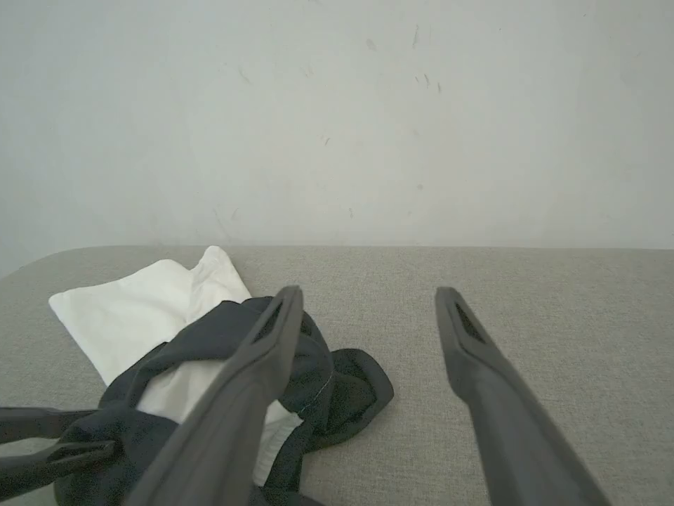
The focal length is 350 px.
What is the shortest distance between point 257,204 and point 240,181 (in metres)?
0.05

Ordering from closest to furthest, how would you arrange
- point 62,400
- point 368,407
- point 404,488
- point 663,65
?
point 404,488, point 368,407, point 62,400, point 663,65

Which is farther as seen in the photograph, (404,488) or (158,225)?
(158,225)

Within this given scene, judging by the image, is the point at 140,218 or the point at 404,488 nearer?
the point at 404,488

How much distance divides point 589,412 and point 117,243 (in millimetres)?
869

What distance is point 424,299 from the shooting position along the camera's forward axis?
357 mm

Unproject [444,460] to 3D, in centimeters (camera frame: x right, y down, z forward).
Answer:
(6.9, 13.4, 21.6)

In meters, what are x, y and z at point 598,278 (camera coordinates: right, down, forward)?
(0.300, 0.030, 0.368)

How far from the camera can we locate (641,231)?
533 millimetres

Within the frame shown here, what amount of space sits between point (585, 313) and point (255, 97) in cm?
53.9

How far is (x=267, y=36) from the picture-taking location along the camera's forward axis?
0.51 metres

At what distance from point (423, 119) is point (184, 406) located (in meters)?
0.48

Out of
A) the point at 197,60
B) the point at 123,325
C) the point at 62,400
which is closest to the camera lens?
the point at 62,400

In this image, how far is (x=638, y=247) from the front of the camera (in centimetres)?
54.7

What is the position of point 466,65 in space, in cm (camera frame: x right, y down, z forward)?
(18.1, -26.5, 46.8)

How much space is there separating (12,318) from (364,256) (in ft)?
1.39

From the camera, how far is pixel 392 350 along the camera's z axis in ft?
0.98

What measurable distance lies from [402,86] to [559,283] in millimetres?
348

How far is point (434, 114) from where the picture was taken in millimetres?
513

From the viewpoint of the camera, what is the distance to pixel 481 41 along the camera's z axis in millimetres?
450

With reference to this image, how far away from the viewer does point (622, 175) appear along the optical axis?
0.49 meters

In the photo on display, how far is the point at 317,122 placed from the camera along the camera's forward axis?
1.833 feet

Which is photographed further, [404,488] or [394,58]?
[394,58]
